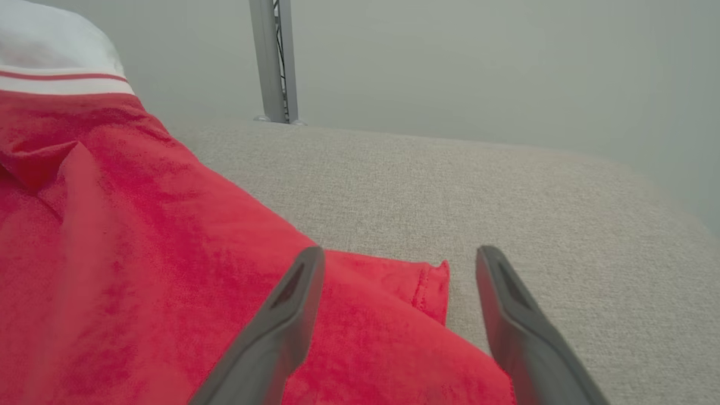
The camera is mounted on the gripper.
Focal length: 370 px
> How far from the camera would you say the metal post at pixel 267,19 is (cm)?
66.2
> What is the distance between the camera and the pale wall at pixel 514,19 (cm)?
59.5
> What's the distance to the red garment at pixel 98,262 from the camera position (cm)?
19.3
